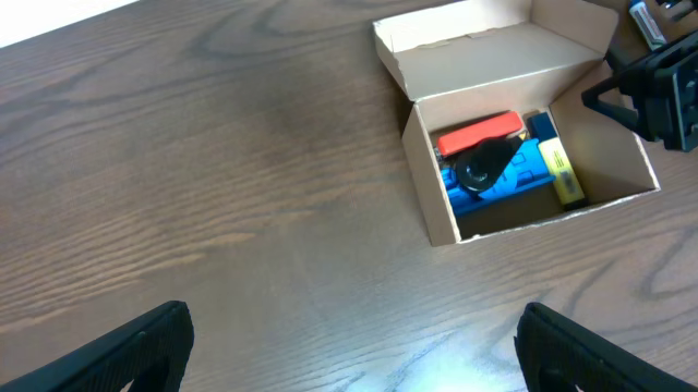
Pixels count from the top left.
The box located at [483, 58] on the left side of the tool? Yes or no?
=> no
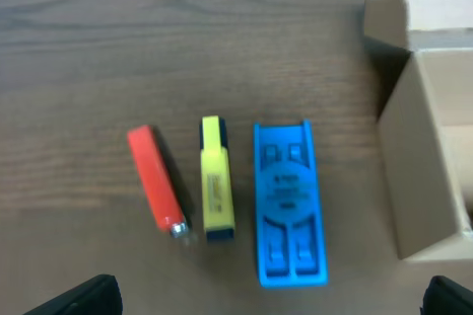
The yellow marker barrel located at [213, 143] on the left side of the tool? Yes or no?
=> yes
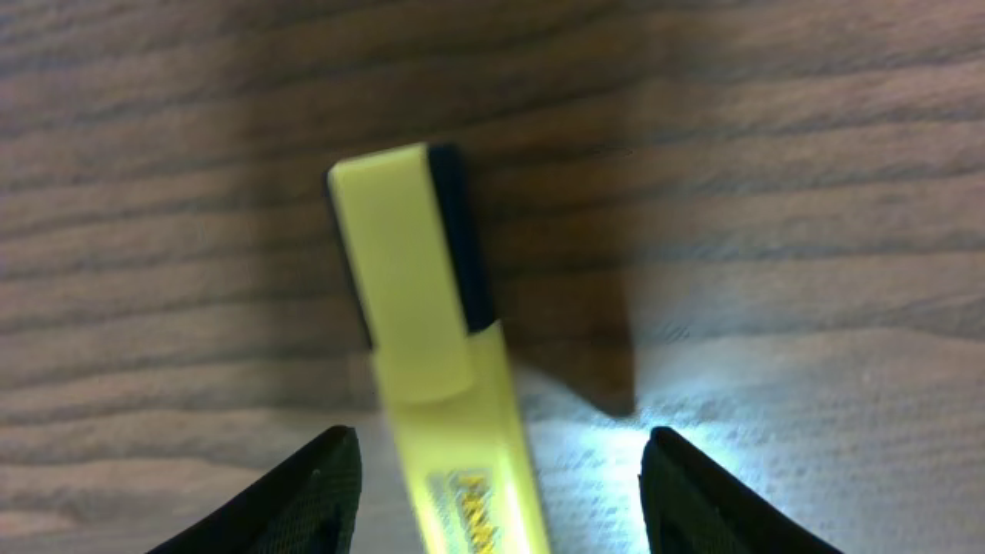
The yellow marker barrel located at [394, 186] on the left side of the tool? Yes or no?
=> yes
